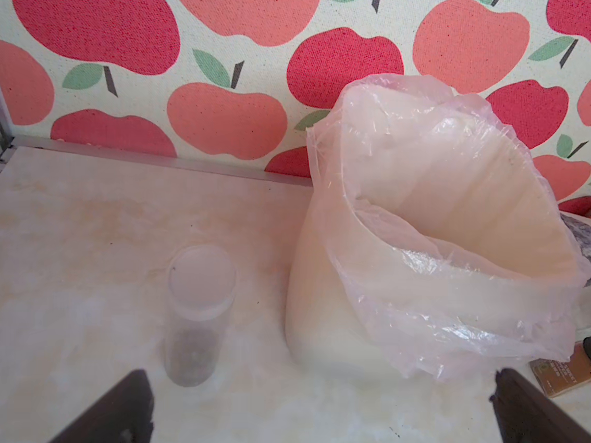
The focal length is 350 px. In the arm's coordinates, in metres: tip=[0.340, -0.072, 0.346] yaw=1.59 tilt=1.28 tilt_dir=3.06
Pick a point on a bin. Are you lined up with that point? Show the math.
Bin: at (306, 301)
Spot straight below the gripper: below the picture
Offset right in the picture ≈ 0.050 m
Offset up in the picture ≈ 0.142 m
Picture right, in the arm's axes = (cos(yaw), sin(yaw)) = (cos(1.59), sin(1.59)) = (-0.019, 1.000)
Picture up, in the arm's axes = (-sin(yaw), cos(yaw)) = (-1.000, -0.019)
Move = offset right × picture right + offset up × picture up = 0.050 × (-0.019, 1.000) + 0.142 × (-1.000, -0.019) = (-0.143, 0.047) m
New position = tip + move = (0.340, -0.072) + (-0.143, 0.047) = (0.197, -0.025) m
Length of the move = √((-0.143)² + 0.047²) = 0.151 m
Lined up (within 0.02 m)? 0.151 ≥ 0.02, so no
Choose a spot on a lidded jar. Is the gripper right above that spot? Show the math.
Lidded jar: at (198, 312)
Spot straight below the gripper: below the picture
Offset right in the picture ≈ -0.046 m
Offset up in the picture ≈ 0.092 m
Picture right, in the arm's axes = (cos(yaw), sin(yaw)) = (cos(1.59), sin(1.59)) = (-0.019, 1.000)
Picture up, in the arm's axes = (-sin(yaw), cos(yaw)) = (-1.000, -0.019)
Move = offset right × picture right + offset up × picture up = -0.046 × (-0.019, 1.000) + 0.092 × (-1.000, -0.019) = (-0.091, -0.048) m
New position = tip + move = (0.340, -0.072) + (-0.091, -0.048) = (0.249, -0.120) m
Length of the move = √((-0.091)² + (-0.048)²) = 0.103 m
Lined up (within 0.02 m)? 0.103 ≥ 0.02, so no
